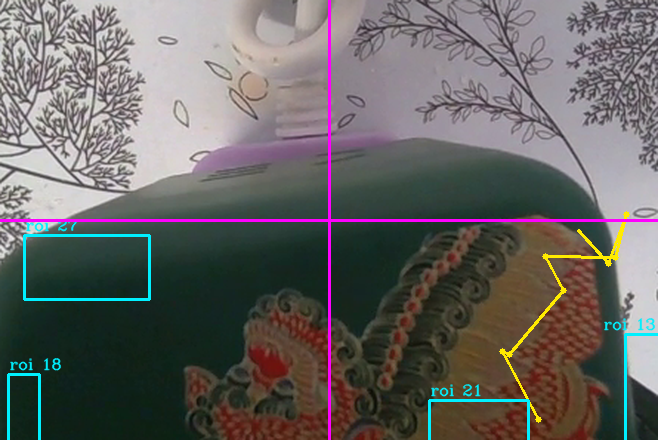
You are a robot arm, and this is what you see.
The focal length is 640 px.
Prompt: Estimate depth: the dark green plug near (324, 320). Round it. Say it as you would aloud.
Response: Two inches

